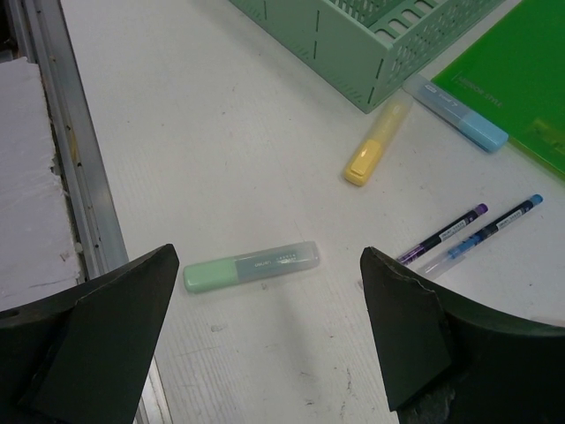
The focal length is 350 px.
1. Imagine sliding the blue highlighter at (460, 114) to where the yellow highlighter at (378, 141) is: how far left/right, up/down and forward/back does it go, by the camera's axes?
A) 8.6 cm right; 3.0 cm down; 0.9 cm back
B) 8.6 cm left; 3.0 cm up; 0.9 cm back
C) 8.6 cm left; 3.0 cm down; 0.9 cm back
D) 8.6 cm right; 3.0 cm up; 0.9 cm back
C)
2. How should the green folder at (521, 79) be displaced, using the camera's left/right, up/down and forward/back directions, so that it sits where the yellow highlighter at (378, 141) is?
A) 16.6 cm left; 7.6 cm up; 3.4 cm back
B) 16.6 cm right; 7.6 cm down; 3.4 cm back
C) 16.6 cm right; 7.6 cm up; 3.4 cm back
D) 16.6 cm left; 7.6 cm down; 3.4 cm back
D)
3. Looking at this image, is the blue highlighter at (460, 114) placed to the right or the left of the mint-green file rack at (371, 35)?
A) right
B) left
A)
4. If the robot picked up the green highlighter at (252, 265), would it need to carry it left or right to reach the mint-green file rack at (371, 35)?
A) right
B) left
A)
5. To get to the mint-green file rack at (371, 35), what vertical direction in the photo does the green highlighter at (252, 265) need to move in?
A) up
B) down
A)
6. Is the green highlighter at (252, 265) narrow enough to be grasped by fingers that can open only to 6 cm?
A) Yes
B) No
A)
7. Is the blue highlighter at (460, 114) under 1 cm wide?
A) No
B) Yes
A)
